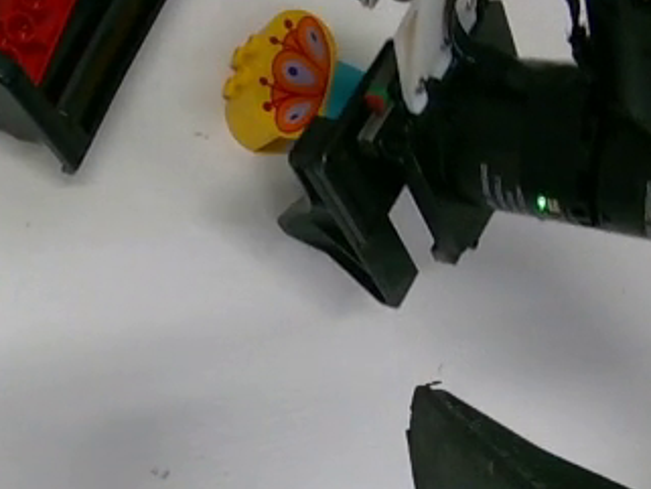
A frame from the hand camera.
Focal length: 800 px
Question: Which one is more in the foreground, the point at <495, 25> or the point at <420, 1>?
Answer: the point at <420, 1>

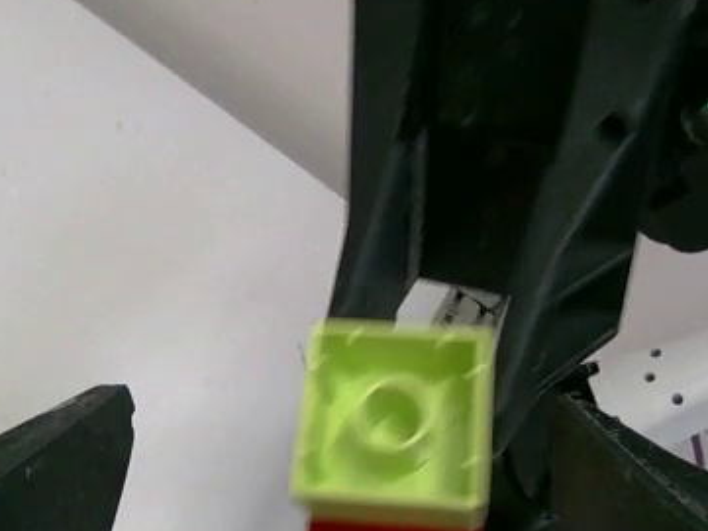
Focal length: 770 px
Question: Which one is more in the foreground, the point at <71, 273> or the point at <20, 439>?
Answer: the point at <20, 439>

